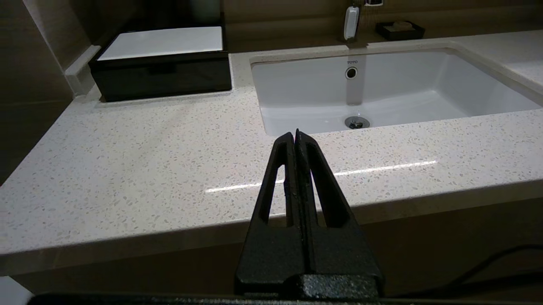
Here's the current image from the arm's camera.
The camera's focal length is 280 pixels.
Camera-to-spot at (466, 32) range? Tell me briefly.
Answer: 68.5 cm.
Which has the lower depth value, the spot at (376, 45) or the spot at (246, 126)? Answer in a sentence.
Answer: The spot at (246, 126) is closer to the camera.
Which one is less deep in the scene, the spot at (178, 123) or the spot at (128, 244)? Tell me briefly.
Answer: The spot at (128, 244), it seems.
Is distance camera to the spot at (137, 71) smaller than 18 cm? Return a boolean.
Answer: False
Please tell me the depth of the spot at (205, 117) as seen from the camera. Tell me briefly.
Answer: Somewhere near 41.9 cm.
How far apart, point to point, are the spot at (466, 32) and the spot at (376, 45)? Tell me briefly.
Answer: Close to 25.3 cm.
